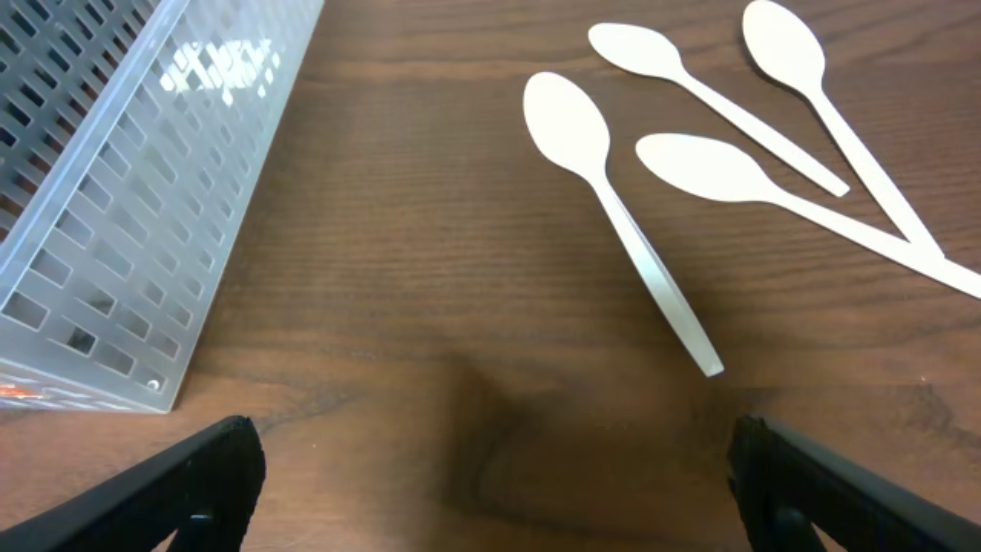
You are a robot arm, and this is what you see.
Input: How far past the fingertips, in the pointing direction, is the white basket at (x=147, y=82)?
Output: 11.6 centimeters
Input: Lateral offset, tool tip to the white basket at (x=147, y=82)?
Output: left: 12.2 centimeters
